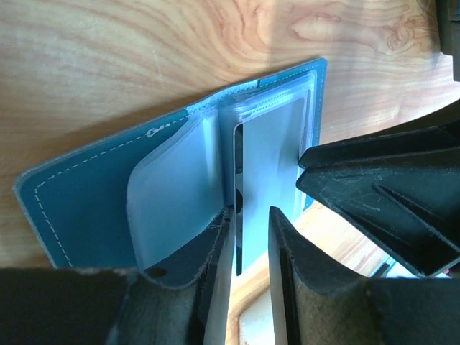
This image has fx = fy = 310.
<question>Can you tell me the distance from the gripper's fingers to the card holder @ (77, 193) in cm? A rough figure will do. Number only.</question>
<answer>8</answer>
